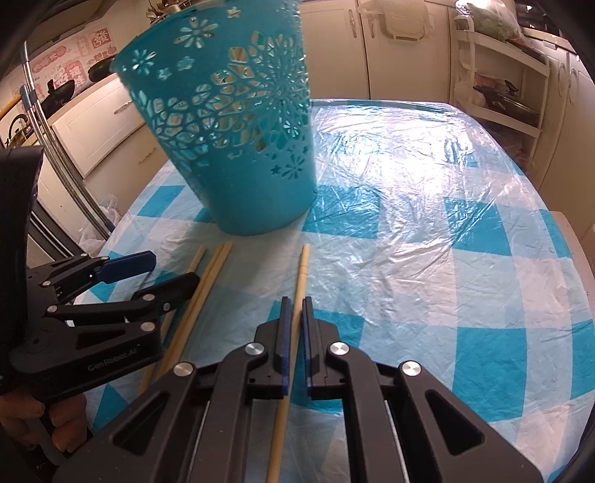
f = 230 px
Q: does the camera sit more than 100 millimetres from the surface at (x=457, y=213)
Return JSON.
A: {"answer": true}
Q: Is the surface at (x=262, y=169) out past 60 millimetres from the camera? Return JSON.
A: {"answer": true}
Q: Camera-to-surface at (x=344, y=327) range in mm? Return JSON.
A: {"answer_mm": 119}
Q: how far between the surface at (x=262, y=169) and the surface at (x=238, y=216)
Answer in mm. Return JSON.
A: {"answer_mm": 43}
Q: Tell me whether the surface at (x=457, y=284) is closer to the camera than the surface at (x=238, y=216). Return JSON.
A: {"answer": true}
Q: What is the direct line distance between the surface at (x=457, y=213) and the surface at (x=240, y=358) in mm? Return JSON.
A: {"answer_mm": 179}
